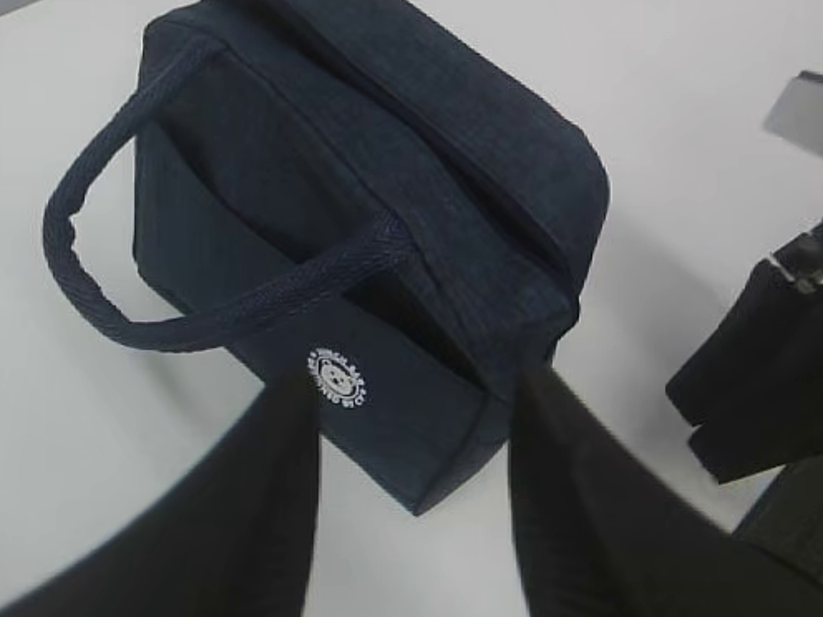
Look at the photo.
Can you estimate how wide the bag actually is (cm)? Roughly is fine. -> 19 cm
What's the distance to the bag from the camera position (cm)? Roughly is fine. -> 31 cm
